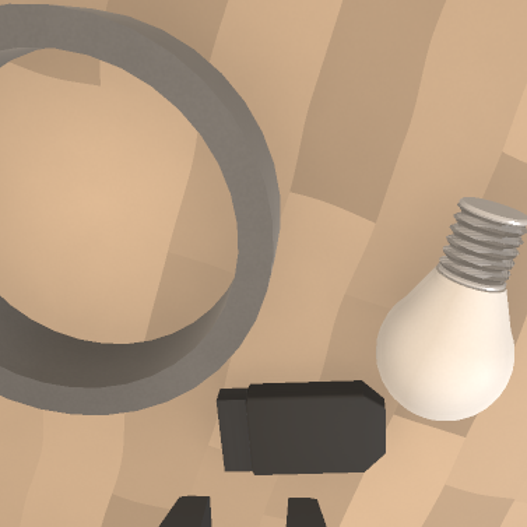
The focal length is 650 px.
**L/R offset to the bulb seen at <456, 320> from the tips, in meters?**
right 0.040

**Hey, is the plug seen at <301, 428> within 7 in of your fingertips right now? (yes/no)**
Yes

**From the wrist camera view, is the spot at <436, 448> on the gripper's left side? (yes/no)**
No

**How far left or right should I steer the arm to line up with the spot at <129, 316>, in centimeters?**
left 4.2

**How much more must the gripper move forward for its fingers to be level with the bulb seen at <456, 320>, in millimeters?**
55

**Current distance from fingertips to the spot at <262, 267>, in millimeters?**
62

